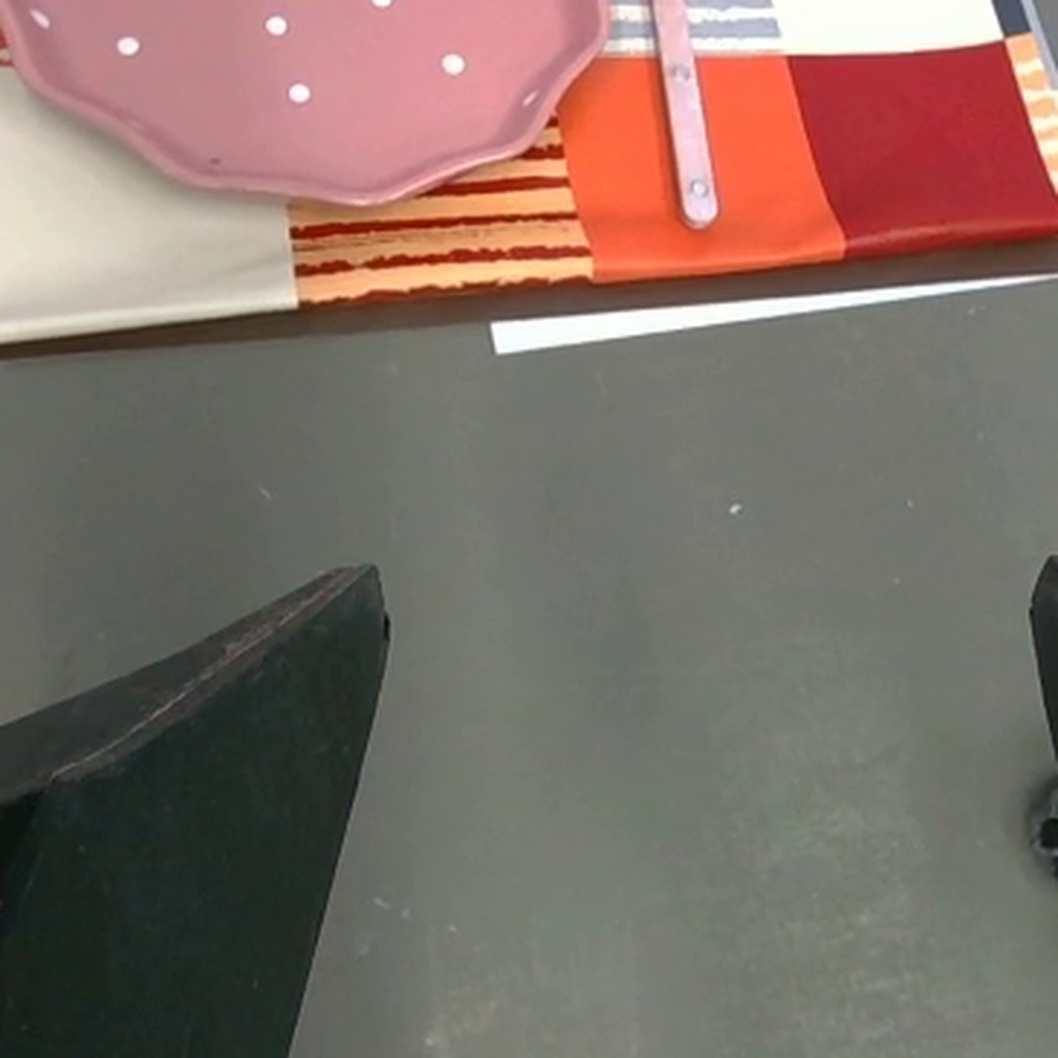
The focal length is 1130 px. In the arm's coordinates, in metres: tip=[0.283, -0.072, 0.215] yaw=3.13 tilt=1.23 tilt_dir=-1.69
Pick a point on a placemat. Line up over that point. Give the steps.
Placemat: at (914, 117)
Where the gripper would land: (518, 735)
Gap right in the picture ≈ 0.133 m
Gap up in the picture ≈ 0.230 m
Picture right, in the arm's axes = (cos(yaw), sin(yaw)) = (cos(3.13), sin(3.13)) = (-1.000, 0.012)
Picture up, in the arm's axes = (-sin(yaw), cos(yaw)) = (-0.012, -1.000)
Move = gap right × picture right + gap up × picture up = 0.133 × (-1.000, 0.012) + 0.230 × (-0.012, -1.000) = (-0.136, -0.228) m
New position = tip + move = (0.283, -0.072) + (-0.136, -0.228) = (0.147, -0.300) m
Length of the move = √((-0.136)² + (-0.228)²) = 0.265 m
Lined up to begin with (within 0.02 m)? 0.265 ≥ 0.02, so no
